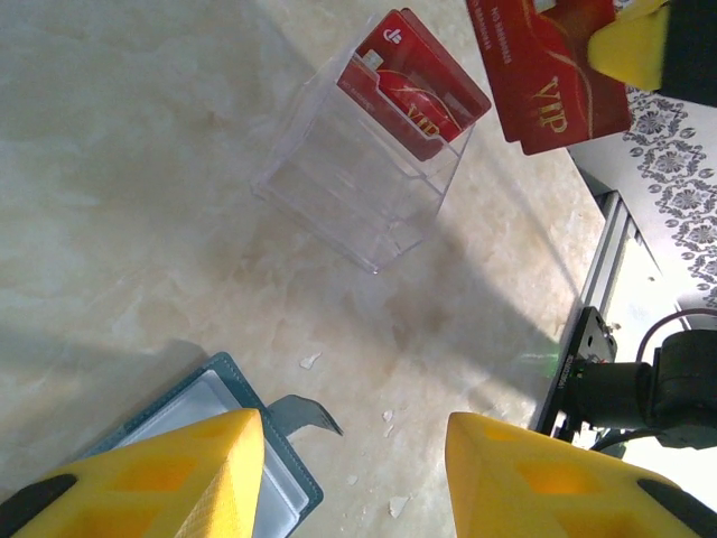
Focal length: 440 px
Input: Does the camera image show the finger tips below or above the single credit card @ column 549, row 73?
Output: below
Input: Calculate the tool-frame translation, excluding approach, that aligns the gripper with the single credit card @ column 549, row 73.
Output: right by 0.100 meters, up by 0.065 meters
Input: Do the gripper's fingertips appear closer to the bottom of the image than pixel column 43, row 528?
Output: no
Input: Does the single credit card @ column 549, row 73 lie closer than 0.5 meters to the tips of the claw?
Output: yes
